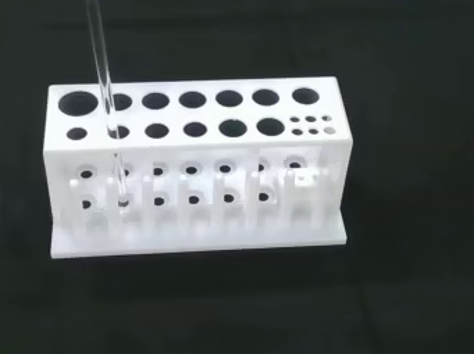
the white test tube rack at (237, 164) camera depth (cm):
64
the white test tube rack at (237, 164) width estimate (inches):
5
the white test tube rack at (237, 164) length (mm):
226
